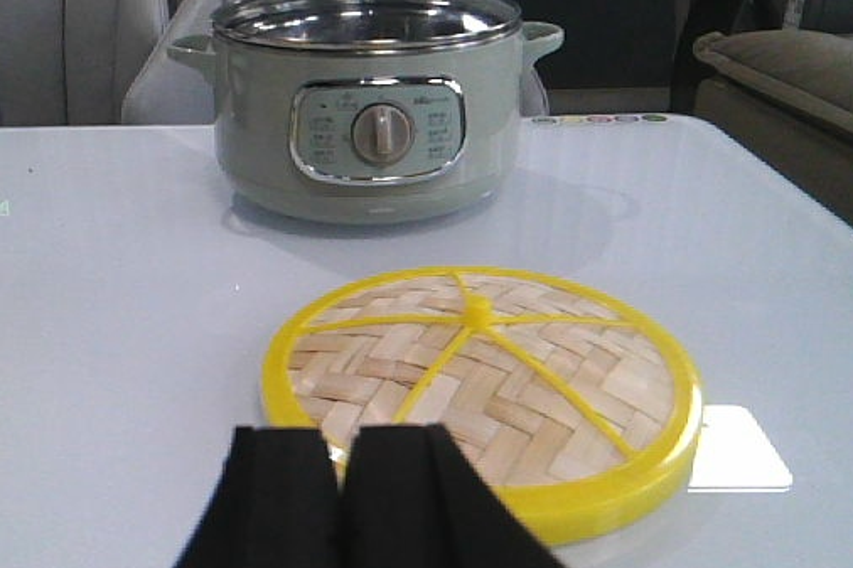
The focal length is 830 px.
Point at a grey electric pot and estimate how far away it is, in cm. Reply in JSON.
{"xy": [371, 100], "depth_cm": 55.1}
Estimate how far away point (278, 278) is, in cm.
56.2
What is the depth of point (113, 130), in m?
0.867
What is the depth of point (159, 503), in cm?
37.0
